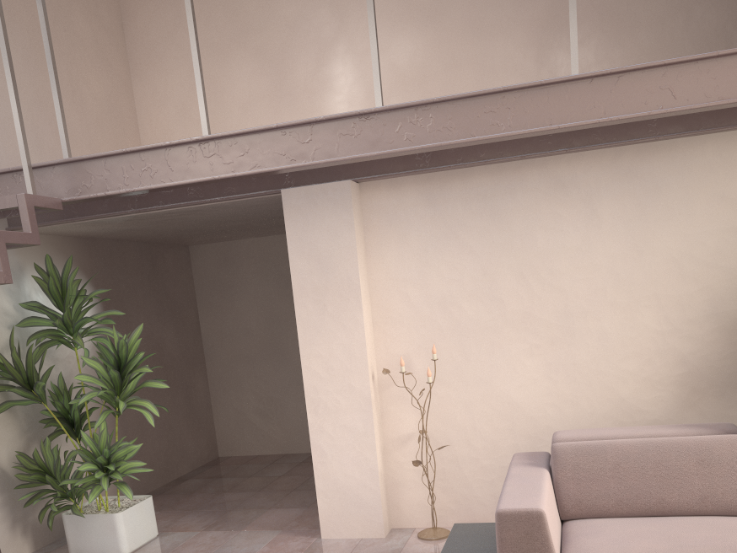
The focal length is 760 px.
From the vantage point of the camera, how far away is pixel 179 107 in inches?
268

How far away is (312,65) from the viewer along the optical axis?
21.4 ft

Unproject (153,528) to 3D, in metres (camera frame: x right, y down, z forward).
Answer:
(-1.41, 1.60, 4.75)

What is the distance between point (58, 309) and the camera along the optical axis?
492cm

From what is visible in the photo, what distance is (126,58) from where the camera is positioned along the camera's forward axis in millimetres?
6892

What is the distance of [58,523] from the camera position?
4.98 metres

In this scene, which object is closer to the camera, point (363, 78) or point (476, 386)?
point (476, 386)

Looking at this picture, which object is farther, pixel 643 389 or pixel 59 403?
pixel 59 403

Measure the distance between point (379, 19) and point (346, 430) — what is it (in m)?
3.40

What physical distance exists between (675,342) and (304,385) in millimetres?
2053

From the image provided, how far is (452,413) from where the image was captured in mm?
4396

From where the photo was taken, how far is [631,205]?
417cm

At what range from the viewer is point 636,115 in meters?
3.47

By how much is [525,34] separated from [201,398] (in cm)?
408

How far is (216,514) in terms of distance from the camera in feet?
17.1

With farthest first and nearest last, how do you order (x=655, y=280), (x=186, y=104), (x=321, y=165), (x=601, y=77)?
(x=186, y=104) > (x=655, y=280) > (x=321, y=165) > (x=601, y=77)

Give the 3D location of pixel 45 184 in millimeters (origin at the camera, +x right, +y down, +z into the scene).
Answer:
(-1682, -457, 4229)

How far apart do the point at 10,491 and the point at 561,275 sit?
356 cm

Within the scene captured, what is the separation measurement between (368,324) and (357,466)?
83 cm

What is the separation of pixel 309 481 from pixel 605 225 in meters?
3.08

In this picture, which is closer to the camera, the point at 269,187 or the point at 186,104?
the point at 269,187

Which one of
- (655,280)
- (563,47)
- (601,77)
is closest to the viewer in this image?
(601,77)

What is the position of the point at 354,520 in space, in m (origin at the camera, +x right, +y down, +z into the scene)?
(-0.08, 1.42, 4.35)
